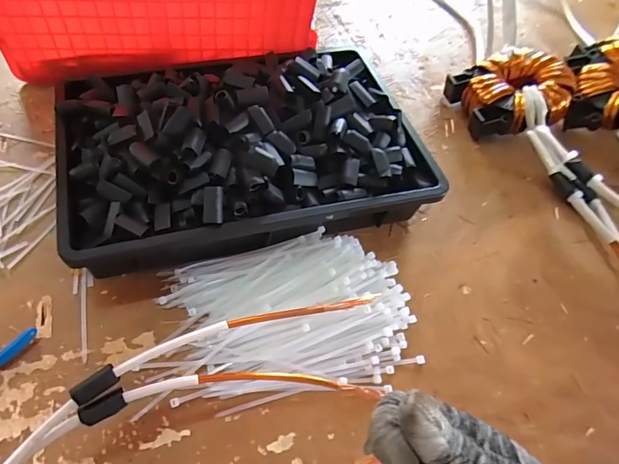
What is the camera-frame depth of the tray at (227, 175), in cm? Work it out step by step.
Edges: (55, 223), (444, 173)
Real span across the view ≈ 41.7 cm
Span in the image = sqrt((444 - 55)^2 + (223 - 173)^2) = 392 px
Focal length ≈ 430 px
Depth = focal length * real span / span in the image = 430 * 41.7 / 392 = 45.7 cm
